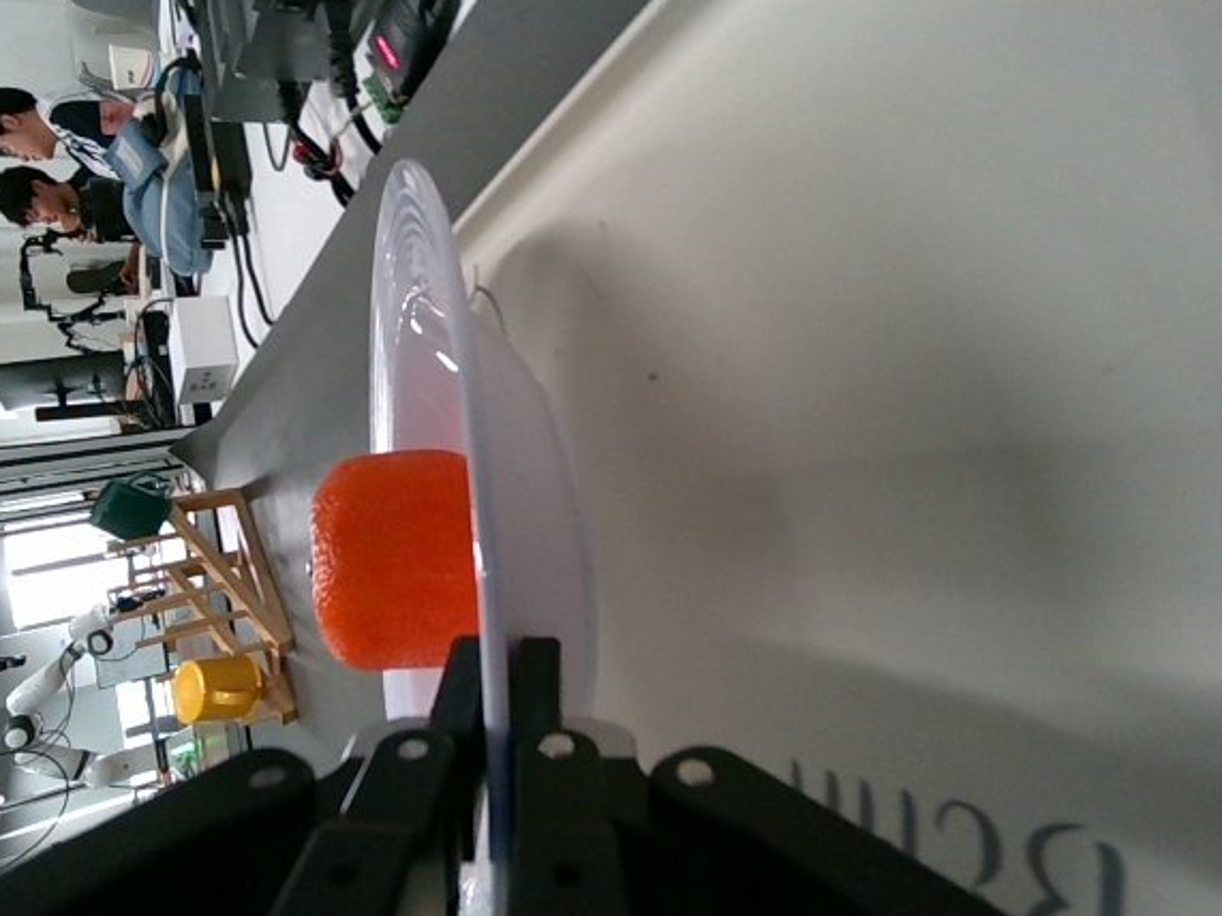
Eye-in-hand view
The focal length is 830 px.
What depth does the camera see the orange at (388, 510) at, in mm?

214 millimetres

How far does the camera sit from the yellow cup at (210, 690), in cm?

87.9 centimetres

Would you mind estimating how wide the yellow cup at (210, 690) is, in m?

0.090 metres

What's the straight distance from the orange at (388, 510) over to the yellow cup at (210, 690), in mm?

786 millimetres

